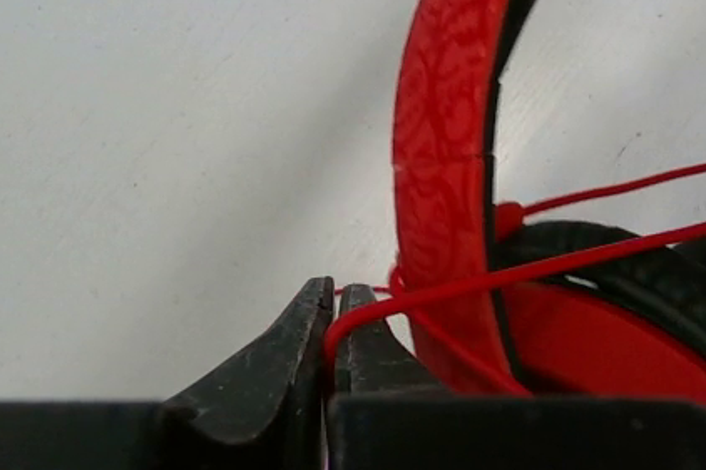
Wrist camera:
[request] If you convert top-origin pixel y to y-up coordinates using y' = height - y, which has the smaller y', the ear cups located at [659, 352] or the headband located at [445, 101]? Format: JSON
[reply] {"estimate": "the ear cups"}
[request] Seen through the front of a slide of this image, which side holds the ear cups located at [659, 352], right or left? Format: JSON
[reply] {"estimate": "right"}
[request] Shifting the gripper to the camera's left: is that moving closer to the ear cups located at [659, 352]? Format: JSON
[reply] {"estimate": "no"}
